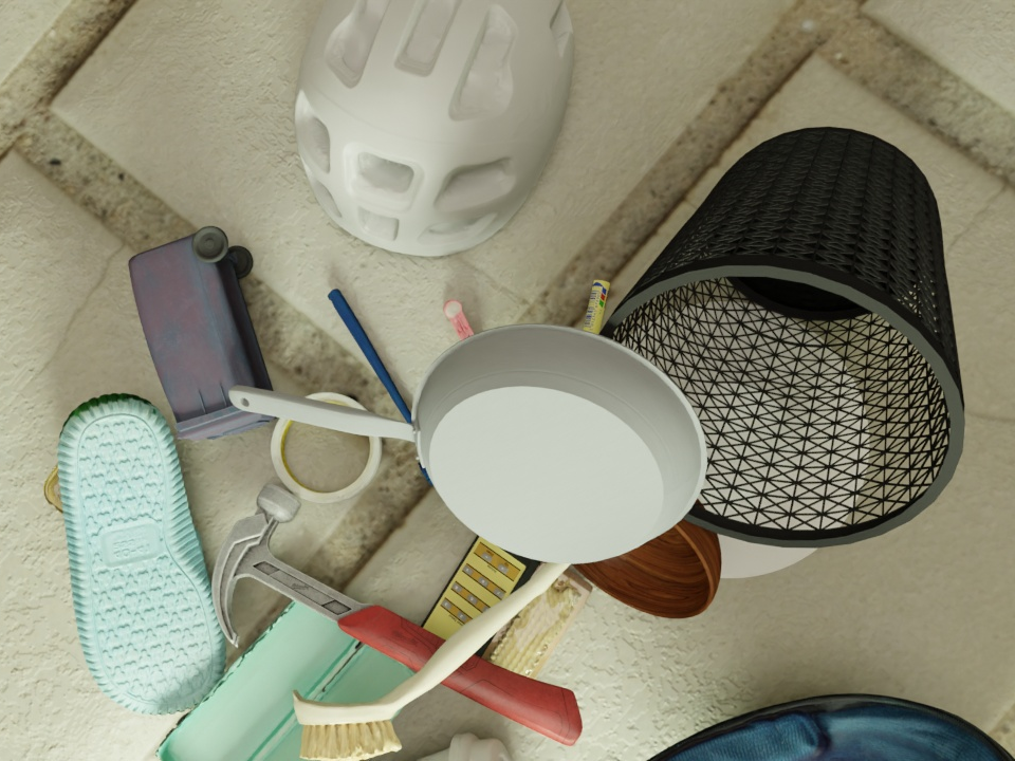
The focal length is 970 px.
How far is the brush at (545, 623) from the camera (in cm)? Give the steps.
Edge pixels: (574, 568), (507, 668)
Real size across the view ~ 9.8 cm
Size in pixels = sqrt((574 - 507)**2 + (668 - 568)**2) = 120 px
Distance = focal length * real size / size in pixels = 970 * 9.8 / 120 = 79.2 cm
